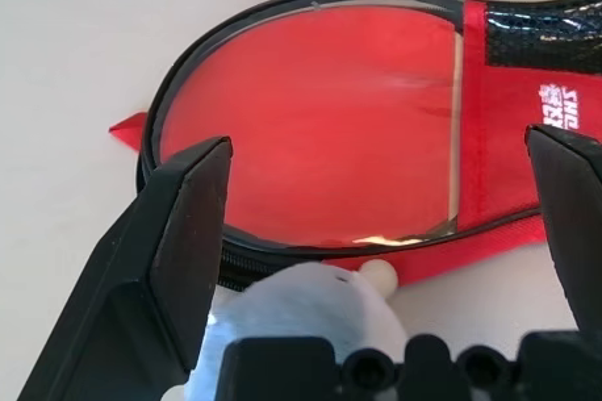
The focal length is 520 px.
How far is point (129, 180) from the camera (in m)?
0.27
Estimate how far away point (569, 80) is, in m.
0.23
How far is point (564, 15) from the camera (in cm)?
25.9
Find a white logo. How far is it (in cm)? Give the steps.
Pixel: (559, 101)
Opposite edges: (542, 106), (577, 106)
Span in pixels = 577 − 542 = 35 px
Physical span ≈ 1.4 cm
Distance from the camera = focal length × physical span / span in pixels = 520 × 1.4 / 35 = 20.8 cm
